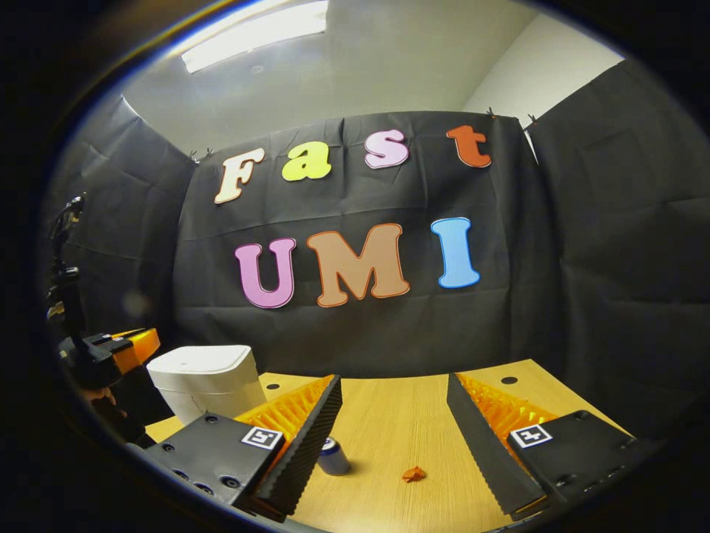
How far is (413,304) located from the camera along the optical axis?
0.883 m

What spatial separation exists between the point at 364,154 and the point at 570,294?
3.858 feet

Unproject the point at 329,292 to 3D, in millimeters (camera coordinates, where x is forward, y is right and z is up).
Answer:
(931, -99, -111)

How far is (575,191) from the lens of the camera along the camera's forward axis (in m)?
0.680

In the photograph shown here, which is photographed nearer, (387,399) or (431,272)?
(387,399)

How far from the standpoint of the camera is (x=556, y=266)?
0.817 meters

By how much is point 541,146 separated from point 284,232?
52.93 inches

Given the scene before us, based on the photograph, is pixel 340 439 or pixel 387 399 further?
pixel 387 399

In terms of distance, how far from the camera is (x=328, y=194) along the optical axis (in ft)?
3.241

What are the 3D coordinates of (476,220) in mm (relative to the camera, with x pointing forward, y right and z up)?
(906, 494, 230)

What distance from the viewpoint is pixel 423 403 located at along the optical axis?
1.841 ft

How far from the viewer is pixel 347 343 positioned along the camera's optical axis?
89.4 cm

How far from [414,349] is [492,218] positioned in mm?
696

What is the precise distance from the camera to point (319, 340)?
90.8 centimetres

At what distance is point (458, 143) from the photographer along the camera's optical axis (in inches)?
37.94

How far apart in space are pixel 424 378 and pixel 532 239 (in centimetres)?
80.3

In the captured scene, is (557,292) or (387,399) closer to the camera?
(387,399)

